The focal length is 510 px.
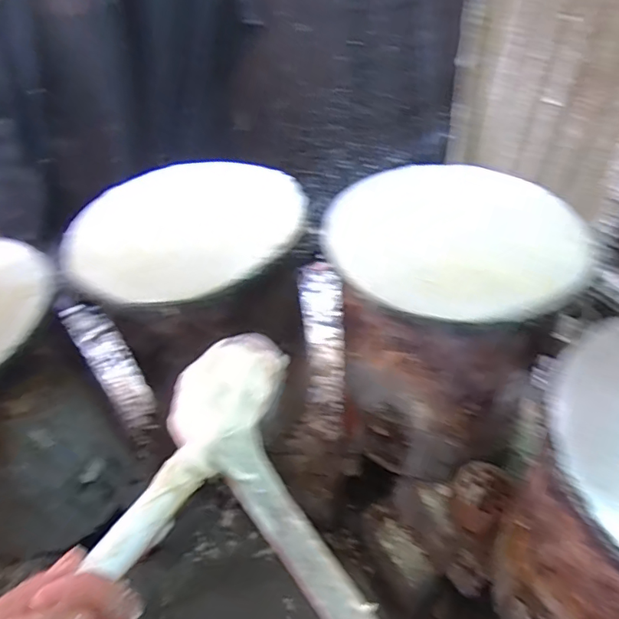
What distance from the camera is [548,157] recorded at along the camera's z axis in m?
1.09

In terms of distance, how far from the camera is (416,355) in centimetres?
74.5

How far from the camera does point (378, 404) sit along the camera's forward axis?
2.926 ft

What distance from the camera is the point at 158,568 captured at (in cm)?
122.0

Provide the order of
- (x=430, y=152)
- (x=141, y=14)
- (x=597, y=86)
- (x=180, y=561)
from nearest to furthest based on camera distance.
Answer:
(x=597, y=86) < (x=180, y=561) < (x=141, y=14) < (x=430, y=152)

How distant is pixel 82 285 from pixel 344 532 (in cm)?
87.2

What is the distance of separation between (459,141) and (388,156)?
0.43 meters

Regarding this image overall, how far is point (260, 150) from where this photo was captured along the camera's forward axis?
70.39 inches

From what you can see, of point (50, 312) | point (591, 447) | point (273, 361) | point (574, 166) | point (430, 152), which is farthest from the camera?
point (430, 152)

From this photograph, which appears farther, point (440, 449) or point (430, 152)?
point (430, 152)

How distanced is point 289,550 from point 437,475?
732 mm

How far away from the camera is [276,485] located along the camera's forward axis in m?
0.33

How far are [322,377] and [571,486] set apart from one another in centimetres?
67.3

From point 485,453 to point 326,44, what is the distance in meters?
1.21

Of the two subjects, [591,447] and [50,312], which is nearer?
[591,447]

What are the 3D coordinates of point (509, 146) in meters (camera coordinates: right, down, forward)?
(0.460, -0.375, 1.179)

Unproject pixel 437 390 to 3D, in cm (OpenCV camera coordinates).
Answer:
(19.6, 12.4, 78.7)

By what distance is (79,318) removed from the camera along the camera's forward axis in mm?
1793

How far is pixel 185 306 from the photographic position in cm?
71.5

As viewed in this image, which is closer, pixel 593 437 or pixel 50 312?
pixel 593 437

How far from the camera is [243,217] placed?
2.874 feet

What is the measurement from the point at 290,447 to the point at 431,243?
0.56 m

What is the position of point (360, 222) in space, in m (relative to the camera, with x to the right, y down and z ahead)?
(0.085, -0.145, 0.856)
